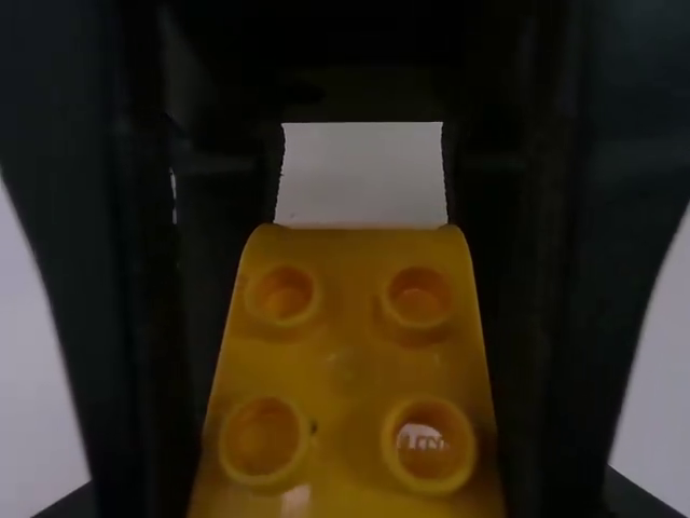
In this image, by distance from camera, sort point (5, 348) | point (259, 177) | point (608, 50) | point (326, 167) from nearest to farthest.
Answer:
point (608, 50) < point (259, 177) < point (5, 348) < point (326, 167)

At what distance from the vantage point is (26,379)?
113 mm

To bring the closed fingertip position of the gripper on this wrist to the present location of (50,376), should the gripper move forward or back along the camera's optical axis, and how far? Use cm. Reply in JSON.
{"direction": "forward", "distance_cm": 1.9}

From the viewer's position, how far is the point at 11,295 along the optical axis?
12.8 cm

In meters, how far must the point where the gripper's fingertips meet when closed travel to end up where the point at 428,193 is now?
0.084

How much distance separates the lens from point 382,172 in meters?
0.155

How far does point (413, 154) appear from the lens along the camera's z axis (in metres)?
0.159

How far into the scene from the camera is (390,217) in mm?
143

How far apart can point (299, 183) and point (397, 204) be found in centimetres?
3.6

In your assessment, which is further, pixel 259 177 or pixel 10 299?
pixel 10 299

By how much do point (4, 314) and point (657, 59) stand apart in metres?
0.161

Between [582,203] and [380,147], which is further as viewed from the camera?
[380,147]

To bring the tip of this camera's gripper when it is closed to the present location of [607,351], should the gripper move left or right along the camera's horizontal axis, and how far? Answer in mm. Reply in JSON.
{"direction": "right", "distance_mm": 24}

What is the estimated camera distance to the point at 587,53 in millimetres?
34

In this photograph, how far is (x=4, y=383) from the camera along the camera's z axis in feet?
0.367

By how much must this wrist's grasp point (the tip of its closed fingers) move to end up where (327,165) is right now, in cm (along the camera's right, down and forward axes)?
(-1.1, -7.1, 6.3)

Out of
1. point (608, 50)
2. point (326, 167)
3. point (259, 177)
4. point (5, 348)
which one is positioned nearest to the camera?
point (608, 50)

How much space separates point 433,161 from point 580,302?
0.411 ft

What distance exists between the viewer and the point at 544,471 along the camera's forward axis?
0.043 metres

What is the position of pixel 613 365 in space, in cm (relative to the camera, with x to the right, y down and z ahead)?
(2.5, 1.0, 4.1)

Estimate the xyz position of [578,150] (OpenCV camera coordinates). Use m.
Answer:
(0.020, -0.010, 0.036)

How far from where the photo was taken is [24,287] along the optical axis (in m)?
0.130

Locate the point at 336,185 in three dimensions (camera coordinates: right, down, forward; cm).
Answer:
(-0.6, -2.8, 15.2)

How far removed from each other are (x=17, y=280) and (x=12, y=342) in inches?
0.90

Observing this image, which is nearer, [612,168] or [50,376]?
[612,168]

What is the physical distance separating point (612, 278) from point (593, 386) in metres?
0.011
